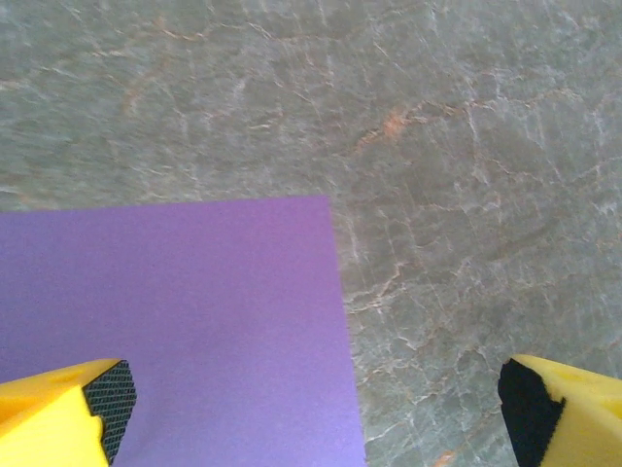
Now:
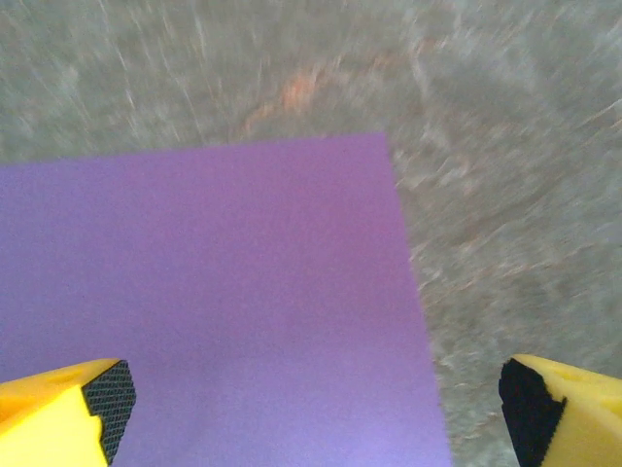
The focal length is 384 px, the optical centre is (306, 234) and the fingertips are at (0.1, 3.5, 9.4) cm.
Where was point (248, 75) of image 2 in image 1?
[361, 107]
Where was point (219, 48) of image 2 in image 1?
[342, 83]
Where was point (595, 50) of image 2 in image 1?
[584, 125]
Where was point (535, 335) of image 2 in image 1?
[538, 337]
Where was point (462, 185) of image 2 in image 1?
[497, 214]
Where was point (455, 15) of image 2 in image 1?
[496, 84]
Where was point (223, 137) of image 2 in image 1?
[342, 152]
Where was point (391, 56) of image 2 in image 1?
[454, 109]
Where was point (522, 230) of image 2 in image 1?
[534, 254]
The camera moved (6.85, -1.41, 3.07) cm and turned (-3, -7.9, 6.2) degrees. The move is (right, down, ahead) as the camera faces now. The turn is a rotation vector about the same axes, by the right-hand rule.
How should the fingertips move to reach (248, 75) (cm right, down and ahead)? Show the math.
In image 1: (361, 107)
Lens distortion: small
Without the rotation = (361, 107) rotated by (3, 7.9, -6.2) degrees = (402, 72)
Shift in x = 402 - 248 = 154 px
Pixels from centre = 402 - 306 = 96 px
Depth = (focal length * move right - pixels from centre * move ahead) / shift = (384 * 6.85 - 96 * 3.07) / 154 = (2630.4 - 294.72) / 154 = 2335.68 / 154 = 15.2 cm
Right of the camera = (x - centre x) * depth / focal length = (248 - 306) * 15.2 / 384 = -2.3 cm
Down from the camera = (y - centre y) * depth / focal length = (75 - 234) * 15.2 / 384 = -6.3 cm
Offset = (right, down, depth) - fingertips = (-2.3, -6.3, 15.2) - (0.1, 3.5, 9.4) = (-2.4, -9.8, 5.8) cm
Is that point where the fingertips would close? no
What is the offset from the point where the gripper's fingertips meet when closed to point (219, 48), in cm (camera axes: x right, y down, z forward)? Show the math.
In image 1: (342, 83)
Lens distortion: small
Without the rotation = (342, 83) rotated by (3, 7.9, -6.2) degrees = (379, 50)
Shift in x = 379 - 219 = 160 px
Pixels from centre = 379 - 306 = 73 px
Depth = (focal length * move right - pixels from centre * move ahead) / shift = (384 * 6.85 - 73 * 3.07) / 160 = (2630.4 - 224.11) / 160 = 2406.29 / 160 = 15.0 cm
Right of the camera = (x - centre x) * depth / focal length = (219 - 306) * 15.0 / 384 = -3.4 cm
Down from the camera = (y - centre y) * depth / focal length = (48 - 234) * 15.0 / 384 = -7.3 cm
Offset = (right, down, depth) - fingertips = (-3.4, -7.3, 15.0) - (0.1, 3.5, 9.4) = (-3.5, -10.8, 5.6) cm
Is that point where the fingertips would close? no
